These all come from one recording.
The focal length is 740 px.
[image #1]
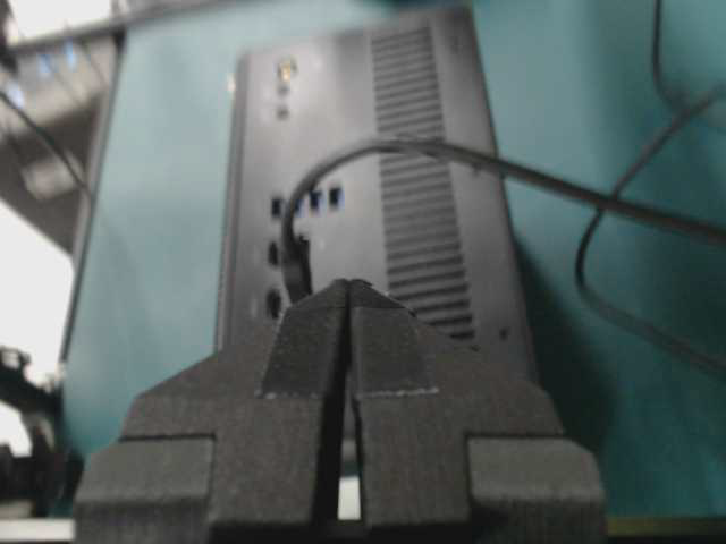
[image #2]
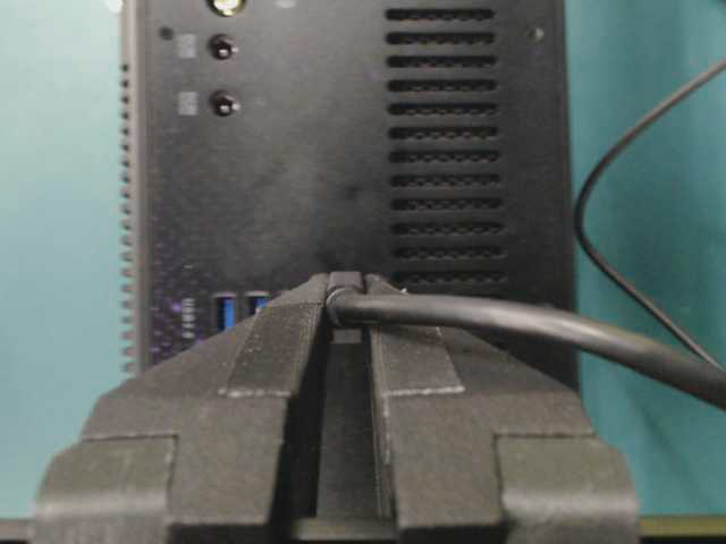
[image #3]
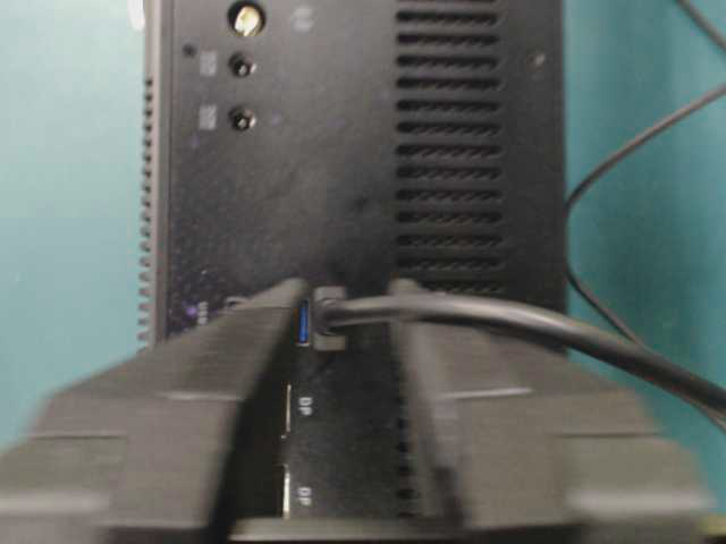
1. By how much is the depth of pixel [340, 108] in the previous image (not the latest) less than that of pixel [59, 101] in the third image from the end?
21.1 inches.
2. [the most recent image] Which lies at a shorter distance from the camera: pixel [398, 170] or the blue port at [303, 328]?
The blue port at [303, 328].
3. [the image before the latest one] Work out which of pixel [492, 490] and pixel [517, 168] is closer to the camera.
Pixel [492, 490].
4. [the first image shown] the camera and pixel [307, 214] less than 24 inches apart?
Yes.
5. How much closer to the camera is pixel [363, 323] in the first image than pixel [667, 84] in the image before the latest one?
10.2 inches.
